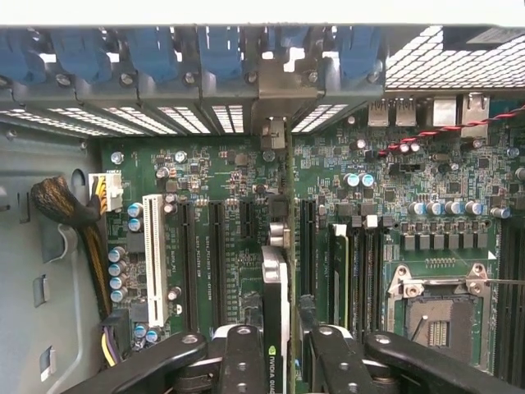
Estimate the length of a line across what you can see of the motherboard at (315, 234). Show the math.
Physical span: about 27.5 cm
Opposite edges: (106, 222), (499, 245)
Apparent span = sqrt((499 - 106)^2 + (245 - 222)^2) = 394 px
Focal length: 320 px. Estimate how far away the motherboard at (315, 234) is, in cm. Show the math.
Distance = focal length * physical span / apparent span = 320 * 27.5 / 394 = 22.3 cm
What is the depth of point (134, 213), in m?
0.21
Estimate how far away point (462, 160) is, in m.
0.22
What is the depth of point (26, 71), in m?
0.10
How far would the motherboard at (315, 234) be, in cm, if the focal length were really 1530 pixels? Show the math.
Distance = focal length * physical span / apparent span = 1530 * 27.5 / 394 = 106.8 cm
